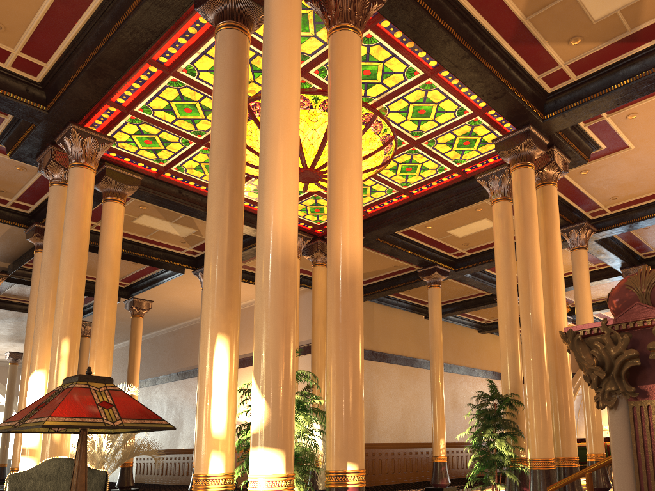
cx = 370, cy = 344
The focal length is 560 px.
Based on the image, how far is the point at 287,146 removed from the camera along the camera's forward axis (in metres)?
4.82

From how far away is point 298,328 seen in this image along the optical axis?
477 inches

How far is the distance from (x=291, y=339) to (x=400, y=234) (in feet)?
30.6

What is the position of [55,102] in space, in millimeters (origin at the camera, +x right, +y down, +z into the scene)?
(-4426, -3355, 7707)

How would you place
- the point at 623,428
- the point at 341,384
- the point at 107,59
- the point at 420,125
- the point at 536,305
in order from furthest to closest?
the point at 420,125, the point at 536,305, the point at 107,59, the point at 341,384, the point at 623,428

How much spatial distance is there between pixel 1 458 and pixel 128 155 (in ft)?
68.7

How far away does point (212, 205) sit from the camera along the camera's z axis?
5.31 metres

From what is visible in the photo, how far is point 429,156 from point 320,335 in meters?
4.68

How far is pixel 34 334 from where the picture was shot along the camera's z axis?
8.38 m

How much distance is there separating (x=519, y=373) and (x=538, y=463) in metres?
1.85

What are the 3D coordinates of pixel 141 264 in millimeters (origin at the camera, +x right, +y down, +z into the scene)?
(-6275, -2164, 15123)

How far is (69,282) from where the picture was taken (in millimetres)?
7928

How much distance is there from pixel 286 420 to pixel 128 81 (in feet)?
19.8

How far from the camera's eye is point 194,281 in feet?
56.0

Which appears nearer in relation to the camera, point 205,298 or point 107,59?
point 205,298

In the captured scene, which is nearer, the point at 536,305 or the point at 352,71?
the point at 352,71

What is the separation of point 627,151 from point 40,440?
10623mm

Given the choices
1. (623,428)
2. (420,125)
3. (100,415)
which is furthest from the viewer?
(420,125)

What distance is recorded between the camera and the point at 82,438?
4.55ft

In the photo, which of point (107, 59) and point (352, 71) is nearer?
point (352, 71)

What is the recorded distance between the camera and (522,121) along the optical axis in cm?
836

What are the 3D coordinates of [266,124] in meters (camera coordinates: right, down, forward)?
(-0.94, -1.92, 4.85)

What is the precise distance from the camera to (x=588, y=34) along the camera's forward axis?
705 centimetres
